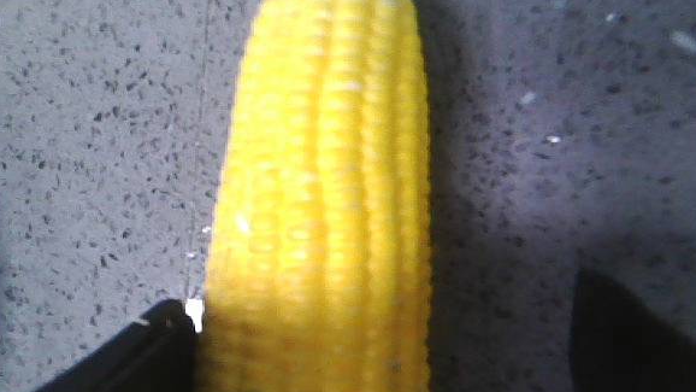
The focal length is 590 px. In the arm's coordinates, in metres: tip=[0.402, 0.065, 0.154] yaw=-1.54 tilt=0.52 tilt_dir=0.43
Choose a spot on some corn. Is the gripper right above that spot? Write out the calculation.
Corn: at (311, 388)
Spot straight below the gripper: (393, 339)
Error right in the picture ≈ -0.013 m
Error up in the picture ≈ -0.007 m
Picture right, in the arm's axes = (cos(yaw), sin(yaw)) = (cos(-1.54), sin(-1.54)) = (0.031, -1.000)
Picture up, in the arm's axes = (-sin(yaw), cos(yaw)) = (1.000, 0.031)
Move = error right · picture right + error up · picture up = -0.013 · (0.031, -1.000) + (-0.007) · (1.000, 0.031) = (-0.007, 0.013) m
Target = tip + move = (0.402, 0.065) + (-0.007, 0.013) = (0.395, 0.078) m
Distance to move = √((-0.007)² + 0.013²) = 0.015 m
Lined up (within 0.02 m)? 0.015 < 0.02, so yes
